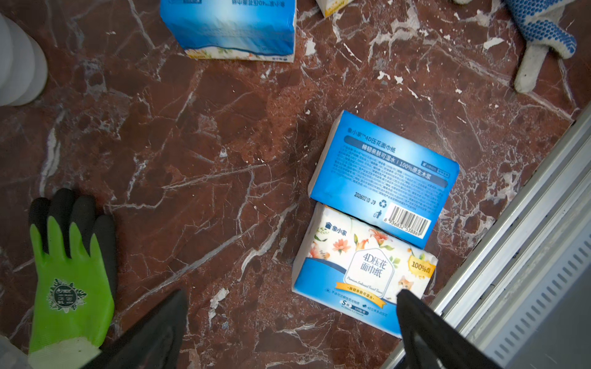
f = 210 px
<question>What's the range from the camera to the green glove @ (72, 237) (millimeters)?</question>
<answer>253 mm from the camera.</answer>
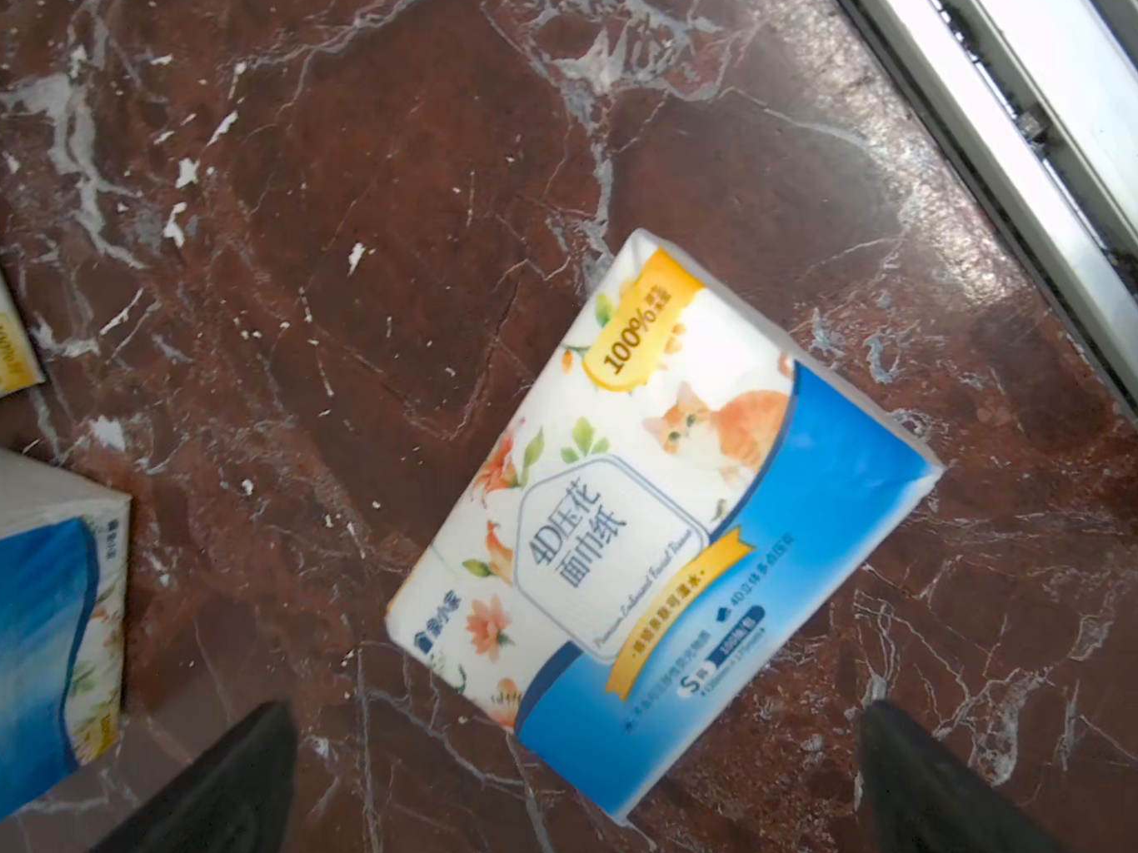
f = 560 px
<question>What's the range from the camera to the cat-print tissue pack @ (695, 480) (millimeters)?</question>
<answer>134 mm from the camera.</answer>
